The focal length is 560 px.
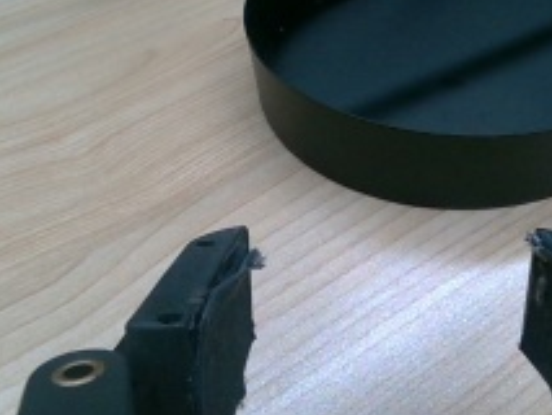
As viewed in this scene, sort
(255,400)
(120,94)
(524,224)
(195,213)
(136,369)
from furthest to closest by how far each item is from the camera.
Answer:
(120,94) > (195,213) > (524,224) > (255,400) > (136,369)

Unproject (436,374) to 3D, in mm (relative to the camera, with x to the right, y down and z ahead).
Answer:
(41, 43, 138)

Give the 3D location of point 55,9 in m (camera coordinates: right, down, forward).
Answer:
(-0.106, -0.096, 0.291)

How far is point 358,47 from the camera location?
234mm

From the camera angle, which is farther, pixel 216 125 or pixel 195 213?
pixel 216 125

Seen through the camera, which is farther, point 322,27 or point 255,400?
point 322,27

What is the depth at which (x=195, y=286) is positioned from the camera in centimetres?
8.1

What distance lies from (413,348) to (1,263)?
0.129m

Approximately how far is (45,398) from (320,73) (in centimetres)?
18.2

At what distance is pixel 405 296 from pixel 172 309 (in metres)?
0.094

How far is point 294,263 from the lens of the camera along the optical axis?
16.7cm

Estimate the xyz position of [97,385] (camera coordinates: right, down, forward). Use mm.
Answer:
(-20, 20, 66)

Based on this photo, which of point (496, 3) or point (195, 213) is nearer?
point (195, 213)

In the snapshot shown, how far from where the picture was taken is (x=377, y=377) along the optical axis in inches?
5.50

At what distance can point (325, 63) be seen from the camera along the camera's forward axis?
0.230 m

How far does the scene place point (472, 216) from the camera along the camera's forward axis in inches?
6.69

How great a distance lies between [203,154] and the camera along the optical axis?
20.6cm

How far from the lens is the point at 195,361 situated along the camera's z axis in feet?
0.234

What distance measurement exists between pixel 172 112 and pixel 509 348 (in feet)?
0.492

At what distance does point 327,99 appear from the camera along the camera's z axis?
0.703ft

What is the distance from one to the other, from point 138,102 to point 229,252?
0.507 feet

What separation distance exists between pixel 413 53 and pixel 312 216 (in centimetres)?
9.3

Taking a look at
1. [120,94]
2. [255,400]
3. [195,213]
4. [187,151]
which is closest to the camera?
[255,400]
